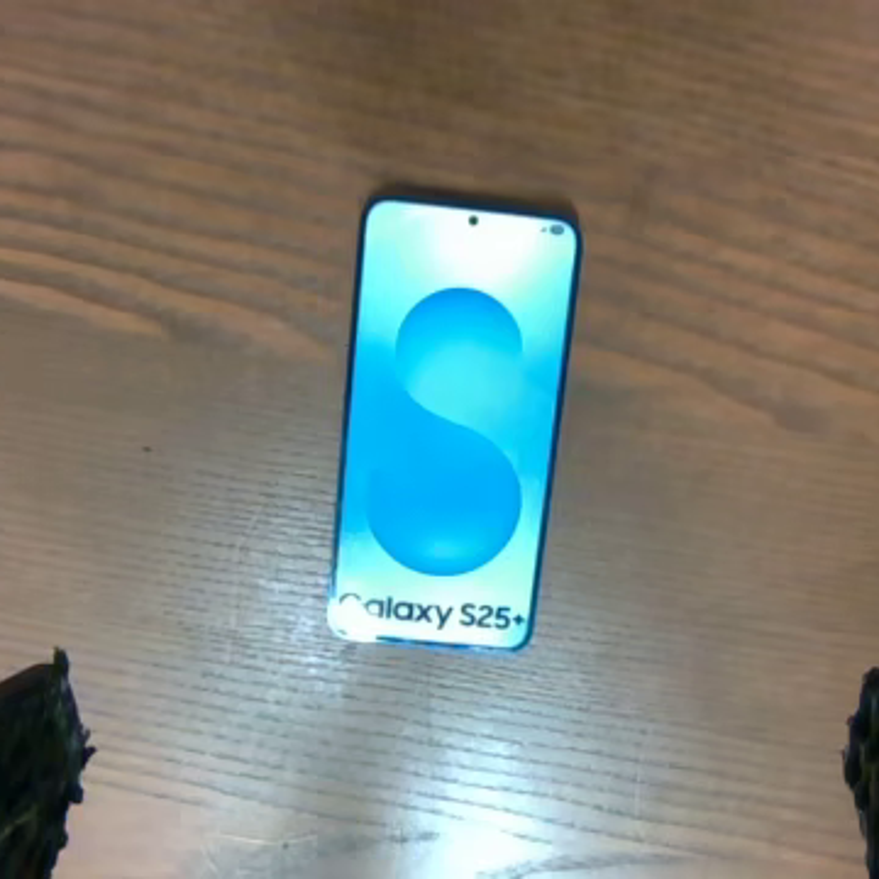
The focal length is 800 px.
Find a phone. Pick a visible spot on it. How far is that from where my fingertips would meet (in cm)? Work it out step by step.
Where the fingertips would meet: pixel (471, 720), depth ≈ 9.5 cm
Phone: pixel (470, 260), depth ≈ 26.7 cm
Forward = object depth - fingertip depth = 26.7 - 9.5 = 17.2 cm
Right of the fingertips ≈ -0.2 cm
Down from the fingertips ≈ -9.4 cm
Distance = √(forward² + right² + down²) = √(17.2² + (-0.2)² + (-9.4)²) = 19.6 cm
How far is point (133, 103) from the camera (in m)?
0.26
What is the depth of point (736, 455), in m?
0.29
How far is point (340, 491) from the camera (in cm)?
28.1
